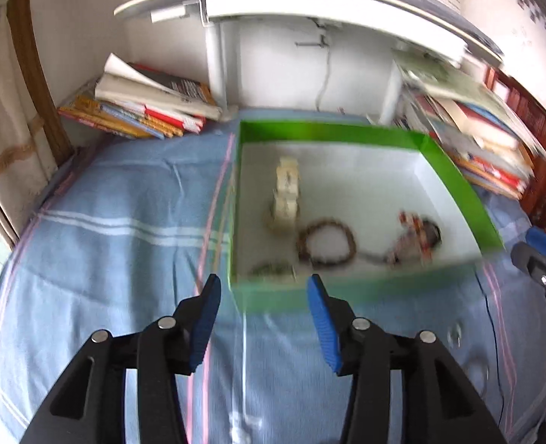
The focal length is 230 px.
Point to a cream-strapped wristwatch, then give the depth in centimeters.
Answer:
[286,192], 20.7 centimeters

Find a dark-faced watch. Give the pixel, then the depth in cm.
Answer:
[431,232], 21.4 cm

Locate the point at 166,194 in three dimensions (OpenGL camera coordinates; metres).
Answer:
(-0.139, 0.036, -0.279)

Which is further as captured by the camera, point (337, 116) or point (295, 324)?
point (337, 116)

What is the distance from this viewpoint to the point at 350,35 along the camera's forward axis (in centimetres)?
33.6

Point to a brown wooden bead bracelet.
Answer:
(325, 245)

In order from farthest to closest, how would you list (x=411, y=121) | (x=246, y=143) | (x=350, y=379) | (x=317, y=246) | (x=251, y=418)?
(x=411, y=121) → (x=246, y=143) → (x=317, y=246) → (x=350, y=379) → (x=251, y=418)

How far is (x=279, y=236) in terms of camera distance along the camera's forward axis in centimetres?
24.0

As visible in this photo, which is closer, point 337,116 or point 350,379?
point 350,379

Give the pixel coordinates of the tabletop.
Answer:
[119, 222]

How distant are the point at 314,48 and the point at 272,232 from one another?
0.39 m

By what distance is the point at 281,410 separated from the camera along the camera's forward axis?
139mm

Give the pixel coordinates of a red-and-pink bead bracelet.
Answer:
[412, 230]

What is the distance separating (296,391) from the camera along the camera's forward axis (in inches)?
5.92

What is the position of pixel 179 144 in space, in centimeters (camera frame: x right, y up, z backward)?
(-15.0, 12.5, -34.1)

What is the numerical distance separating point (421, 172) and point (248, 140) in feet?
0.87

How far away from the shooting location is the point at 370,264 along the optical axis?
0.22 m

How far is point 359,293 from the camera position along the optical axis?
0.16 metres

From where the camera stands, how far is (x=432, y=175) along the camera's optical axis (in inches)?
10.96

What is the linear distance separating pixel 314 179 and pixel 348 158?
60mm

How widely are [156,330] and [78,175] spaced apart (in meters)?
0.42

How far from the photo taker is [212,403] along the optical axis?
0.14 meters
